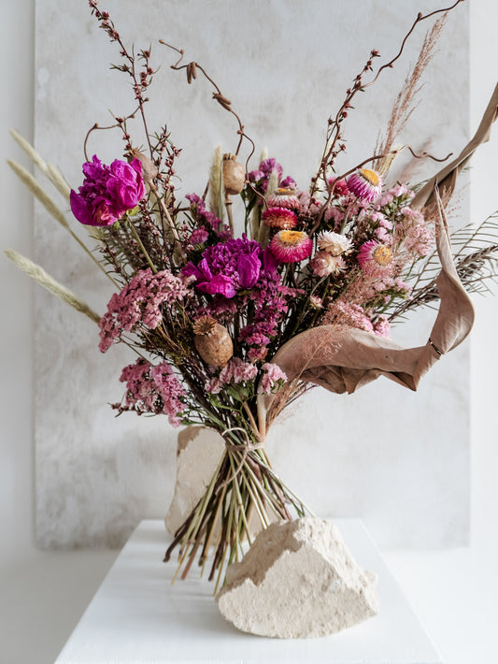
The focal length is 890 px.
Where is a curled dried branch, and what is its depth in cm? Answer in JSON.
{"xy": [216, 93], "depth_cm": 83.5}
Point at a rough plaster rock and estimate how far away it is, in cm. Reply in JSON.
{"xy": [298, 584], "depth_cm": 76.8}
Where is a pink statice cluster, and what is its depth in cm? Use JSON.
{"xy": [141, 304], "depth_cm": 78.2}
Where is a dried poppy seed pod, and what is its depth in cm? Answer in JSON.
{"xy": [212, 341], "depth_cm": 78.4}
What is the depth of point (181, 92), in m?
1.053
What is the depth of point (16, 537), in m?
1.073
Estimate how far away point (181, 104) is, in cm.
105.4
